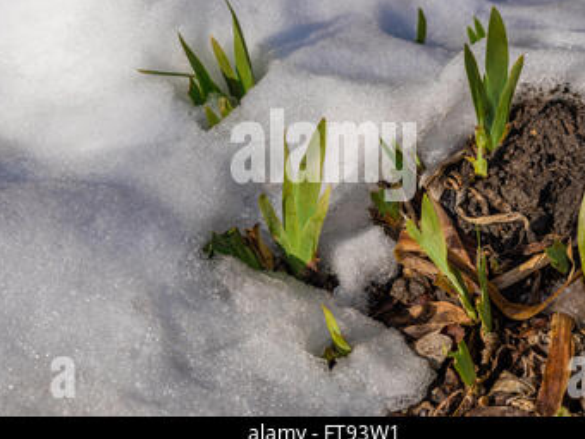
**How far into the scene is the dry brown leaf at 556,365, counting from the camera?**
About 0.725 m.

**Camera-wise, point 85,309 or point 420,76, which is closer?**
Point 85,309.

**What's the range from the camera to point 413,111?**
About 0.835 m.

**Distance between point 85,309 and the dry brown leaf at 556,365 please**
About 0.307 m.

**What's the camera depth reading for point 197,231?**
About 0.782 m.

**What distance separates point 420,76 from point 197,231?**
About 0.213 m.

